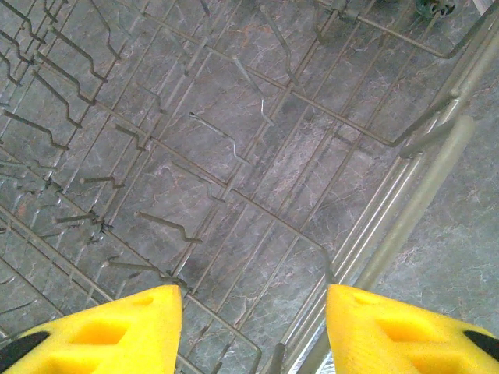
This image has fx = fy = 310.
Prompt: Please estimate the fingertips' distance from the dish rack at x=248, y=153. Give it in mm.
Response: 240 millimeters.

